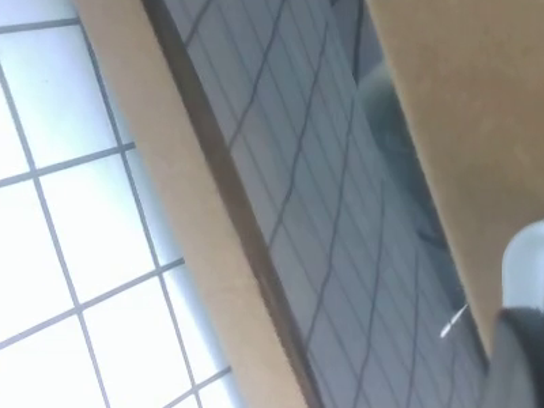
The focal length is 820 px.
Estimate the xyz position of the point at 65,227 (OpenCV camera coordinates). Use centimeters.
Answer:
(-7.4, 0.9, 29.2)

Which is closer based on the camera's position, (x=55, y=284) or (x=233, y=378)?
(x=55, y=284)

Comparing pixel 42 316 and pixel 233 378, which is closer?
pixel 42 316

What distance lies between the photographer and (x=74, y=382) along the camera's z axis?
0.927ft

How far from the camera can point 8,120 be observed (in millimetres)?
283

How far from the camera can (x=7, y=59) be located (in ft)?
0.942

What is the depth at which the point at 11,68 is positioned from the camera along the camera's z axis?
288mm

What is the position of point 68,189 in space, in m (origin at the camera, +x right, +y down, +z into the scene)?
(-0.074, -0.005, 0.297)

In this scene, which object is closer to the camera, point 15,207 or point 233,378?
point 15,207

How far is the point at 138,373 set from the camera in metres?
0.305

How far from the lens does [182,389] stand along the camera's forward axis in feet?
1.049

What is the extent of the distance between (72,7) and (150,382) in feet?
0.479

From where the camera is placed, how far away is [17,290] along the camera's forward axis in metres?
0.273

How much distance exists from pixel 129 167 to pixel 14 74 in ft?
0.187

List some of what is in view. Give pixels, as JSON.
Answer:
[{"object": "clear window", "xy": [331, 226]}]

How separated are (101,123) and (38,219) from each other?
4.9 centimetres

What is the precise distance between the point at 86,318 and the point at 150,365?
3.3 cm

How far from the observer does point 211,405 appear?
330mm
